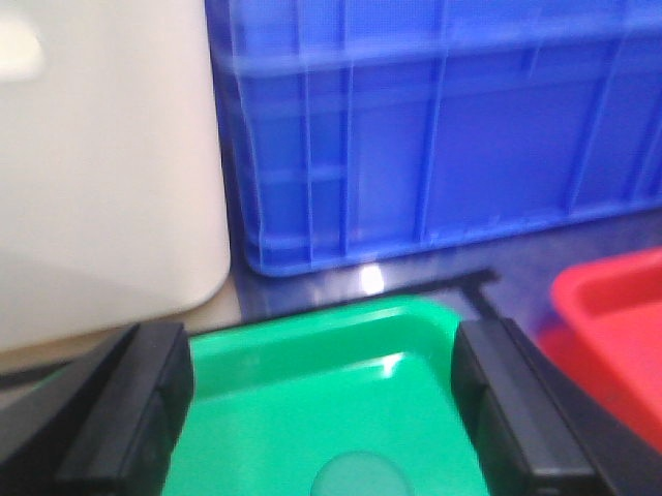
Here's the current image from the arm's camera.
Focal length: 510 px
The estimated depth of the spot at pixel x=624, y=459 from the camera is seven centimetres.
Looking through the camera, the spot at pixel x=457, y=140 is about thirty-seven centimetres away.
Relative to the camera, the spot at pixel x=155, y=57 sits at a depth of twenty-six centimetres.
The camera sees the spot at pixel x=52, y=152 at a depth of twenty-seven centimetres.
